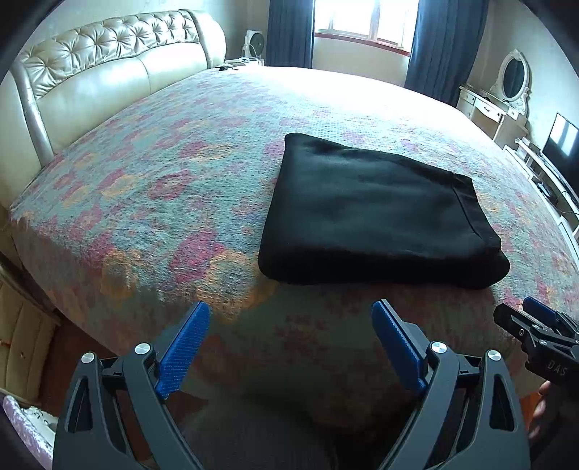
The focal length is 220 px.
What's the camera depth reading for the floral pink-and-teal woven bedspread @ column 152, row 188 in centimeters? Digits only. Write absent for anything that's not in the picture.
29.0

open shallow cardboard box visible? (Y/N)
N

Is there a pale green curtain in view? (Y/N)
N

